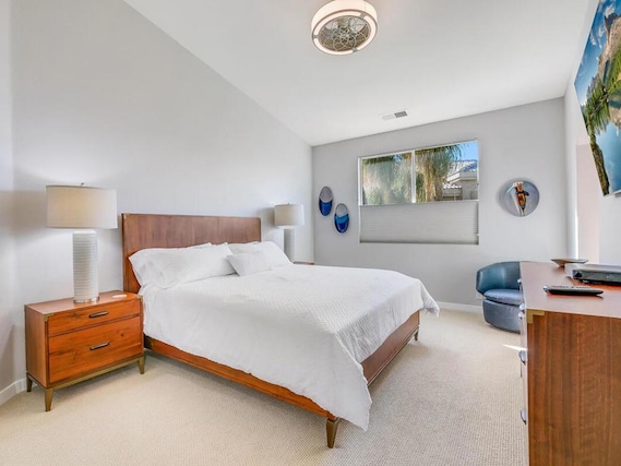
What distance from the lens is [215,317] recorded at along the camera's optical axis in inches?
82.4

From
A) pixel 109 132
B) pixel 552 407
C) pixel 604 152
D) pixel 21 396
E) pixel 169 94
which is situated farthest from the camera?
pixel 169 94

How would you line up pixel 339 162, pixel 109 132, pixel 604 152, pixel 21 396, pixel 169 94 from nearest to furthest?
pixel 604 152
pixel 21 396
pixel 109 132
pixel 169 94
pixel 339 162

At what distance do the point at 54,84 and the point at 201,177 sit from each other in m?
1.47

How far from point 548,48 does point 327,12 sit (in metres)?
2.15

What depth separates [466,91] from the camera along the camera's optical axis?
354cm

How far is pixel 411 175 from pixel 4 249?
15.2 feet

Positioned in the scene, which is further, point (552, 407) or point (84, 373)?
point (84, 373)

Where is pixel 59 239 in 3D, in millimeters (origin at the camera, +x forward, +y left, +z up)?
(2332, 1999, -52)

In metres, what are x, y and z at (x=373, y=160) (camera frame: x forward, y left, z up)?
(5.00, -1.05, 1.20)

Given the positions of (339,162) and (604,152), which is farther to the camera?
(339,162)

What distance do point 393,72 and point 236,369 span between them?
3253 mm

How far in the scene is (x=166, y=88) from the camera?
309cm

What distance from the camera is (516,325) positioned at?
323 cm

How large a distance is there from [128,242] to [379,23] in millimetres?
2984

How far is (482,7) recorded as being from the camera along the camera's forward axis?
239 centimetres

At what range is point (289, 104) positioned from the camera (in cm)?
417

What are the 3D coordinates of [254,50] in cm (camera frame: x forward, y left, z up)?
(312, 59, 192)

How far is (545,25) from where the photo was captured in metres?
2.54

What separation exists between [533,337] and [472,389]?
5.15 ft

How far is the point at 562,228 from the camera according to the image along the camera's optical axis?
12.0ft

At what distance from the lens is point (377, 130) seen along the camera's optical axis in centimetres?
476

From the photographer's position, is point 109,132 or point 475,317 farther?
point 475,317
